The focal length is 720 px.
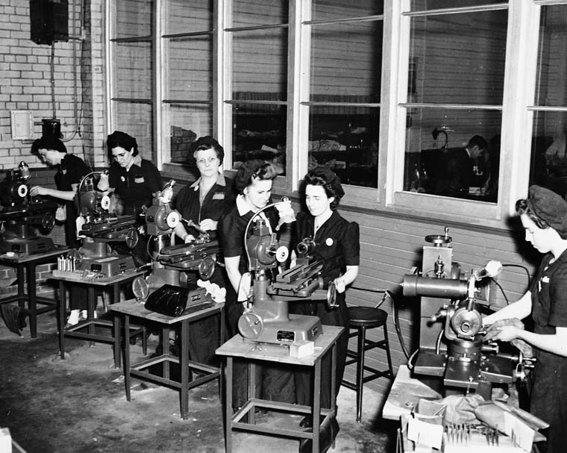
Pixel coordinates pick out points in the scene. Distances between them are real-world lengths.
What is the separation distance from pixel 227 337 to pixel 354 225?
4.83 ft

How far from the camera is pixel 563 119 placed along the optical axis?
168 inches

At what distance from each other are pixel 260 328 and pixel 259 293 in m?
0.19

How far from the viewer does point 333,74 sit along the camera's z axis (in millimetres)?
6000

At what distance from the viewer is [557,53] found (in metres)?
4.33

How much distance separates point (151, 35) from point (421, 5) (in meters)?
3.22

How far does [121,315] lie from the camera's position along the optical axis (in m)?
5.80

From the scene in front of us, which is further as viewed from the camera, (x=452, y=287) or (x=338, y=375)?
(x=338, y=375)

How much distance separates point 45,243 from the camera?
6.41 m

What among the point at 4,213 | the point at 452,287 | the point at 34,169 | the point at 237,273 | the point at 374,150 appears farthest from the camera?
the point at 34,169

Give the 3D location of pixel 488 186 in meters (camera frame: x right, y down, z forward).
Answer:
(1.31, -0.25, 4.63)

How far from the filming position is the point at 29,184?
6711 mm

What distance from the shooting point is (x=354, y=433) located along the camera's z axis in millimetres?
4656

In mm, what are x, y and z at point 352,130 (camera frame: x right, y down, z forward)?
(518, -716, 5422)

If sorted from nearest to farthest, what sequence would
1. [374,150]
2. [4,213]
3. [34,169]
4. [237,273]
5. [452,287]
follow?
[452,287] < [237,273] < [374,150] < [4,213] < [34,169]

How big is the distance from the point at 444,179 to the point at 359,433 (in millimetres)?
1781

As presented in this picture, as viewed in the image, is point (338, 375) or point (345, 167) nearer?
point (338, 375)

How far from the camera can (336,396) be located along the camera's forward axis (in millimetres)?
4461

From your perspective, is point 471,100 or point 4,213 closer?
point 471,100

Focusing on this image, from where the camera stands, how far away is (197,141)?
5.30 meters

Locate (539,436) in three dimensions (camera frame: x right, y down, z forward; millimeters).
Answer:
(985, 808, 2787)

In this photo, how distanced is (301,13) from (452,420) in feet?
11.8

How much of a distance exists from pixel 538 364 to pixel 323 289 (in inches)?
53.5
